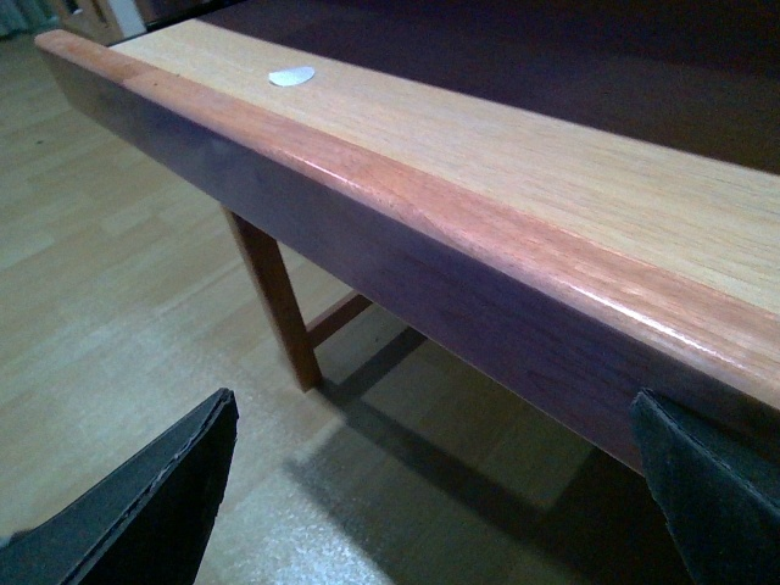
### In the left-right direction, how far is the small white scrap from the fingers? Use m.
left 0.062 meters

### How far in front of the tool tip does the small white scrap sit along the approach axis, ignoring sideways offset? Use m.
0.213 meters

